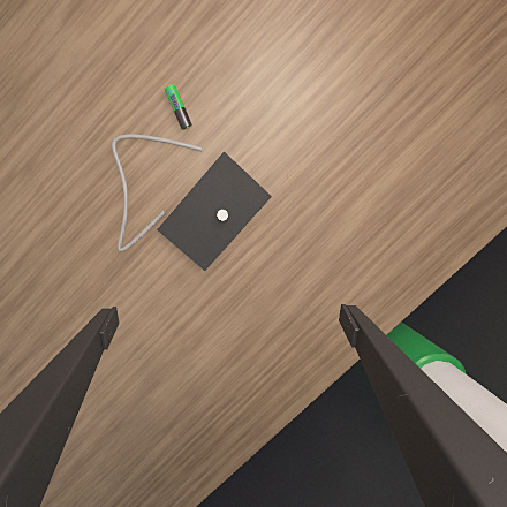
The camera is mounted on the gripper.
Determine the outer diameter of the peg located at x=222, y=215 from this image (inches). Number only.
0.5
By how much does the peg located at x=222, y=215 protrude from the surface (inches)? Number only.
0.6
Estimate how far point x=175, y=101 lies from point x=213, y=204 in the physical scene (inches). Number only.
5.1
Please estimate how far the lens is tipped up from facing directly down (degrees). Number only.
11
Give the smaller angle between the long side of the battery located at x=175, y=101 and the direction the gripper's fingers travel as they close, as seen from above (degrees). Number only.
68
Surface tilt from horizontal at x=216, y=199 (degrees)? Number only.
0
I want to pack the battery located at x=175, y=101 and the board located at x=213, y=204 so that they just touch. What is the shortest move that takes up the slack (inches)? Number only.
2.0
